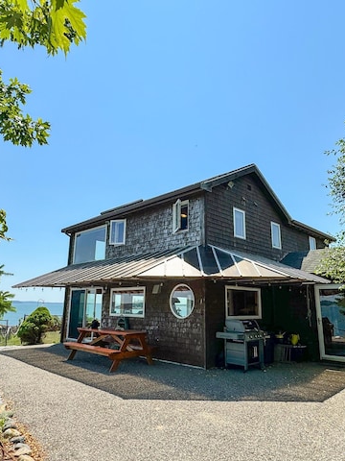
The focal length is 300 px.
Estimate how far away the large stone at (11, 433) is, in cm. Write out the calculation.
Opposite edges: (2, 435), (20, 432)
Actual size ≈ 23.6 cm
Size in pixels = √((20 - 2)² + (435 - 432)²) = 18 px
Depth = focal length × actual size / size in pixels = 300 × 23.6 / 18 = 393.3 cm
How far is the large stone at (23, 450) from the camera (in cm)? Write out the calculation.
Opposite edges: (12, 451), (32, 451)
Actual size ≈ 22.2 cm
Size in pixels = 32 - 12 = 20 px
Depth = focal length × actual size / size in pixels = 300 × 22.2 / 20 = 333.0 cm
